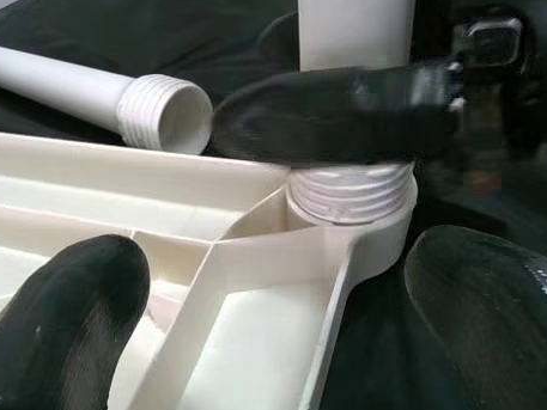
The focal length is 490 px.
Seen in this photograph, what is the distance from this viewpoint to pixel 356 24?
5.40 inches

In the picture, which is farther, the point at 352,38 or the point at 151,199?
the point at 151,199

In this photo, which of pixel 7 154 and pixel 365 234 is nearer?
pixel 365 234

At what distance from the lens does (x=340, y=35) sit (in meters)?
0.140

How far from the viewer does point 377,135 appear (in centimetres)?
13.1

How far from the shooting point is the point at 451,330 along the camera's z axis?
0.286 feet

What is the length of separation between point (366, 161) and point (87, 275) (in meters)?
0.089

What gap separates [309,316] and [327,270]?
0.019 m

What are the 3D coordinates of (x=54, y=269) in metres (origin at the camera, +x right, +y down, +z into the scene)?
(-0.035, 0.010, 0.076)

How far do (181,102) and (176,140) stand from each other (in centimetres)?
2.1

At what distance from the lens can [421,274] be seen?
3.86 inches

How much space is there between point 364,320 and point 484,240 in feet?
0.382

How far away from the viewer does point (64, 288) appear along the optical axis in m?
0.070

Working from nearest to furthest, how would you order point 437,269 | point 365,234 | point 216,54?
point 437,269, point 365,234, point 216,54

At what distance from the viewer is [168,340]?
0.541ft

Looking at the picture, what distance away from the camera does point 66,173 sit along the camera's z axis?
25.5 cm

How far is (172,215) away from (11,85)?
0.177 metres

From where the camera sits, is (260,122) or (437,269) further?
(260,122)

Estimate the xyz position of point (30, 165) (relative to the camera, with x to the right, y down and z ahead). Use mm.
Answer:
(-134, -22, 261)

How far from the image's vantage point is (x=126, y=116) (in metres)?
0.249

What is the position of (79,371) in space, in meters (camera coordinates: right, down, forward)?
(-0.027, 0.023, 0.064)

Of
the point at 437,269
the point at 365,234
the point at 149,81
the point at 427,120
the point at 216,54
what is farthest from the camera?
the point at 216,54

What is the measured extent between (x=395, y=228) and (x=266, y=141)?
0.215ft
